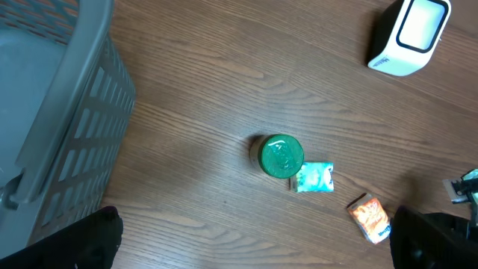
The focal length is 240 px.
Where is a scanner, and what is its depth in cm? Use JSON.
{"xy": [410, 33], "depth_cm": 41.2}
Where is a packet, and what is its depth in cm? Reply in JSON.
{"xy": [370, 219], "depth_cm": 43.5}
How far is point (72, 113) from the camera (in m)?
0.14
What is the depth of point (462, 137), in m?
0.50
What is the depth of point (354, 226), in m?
0.46
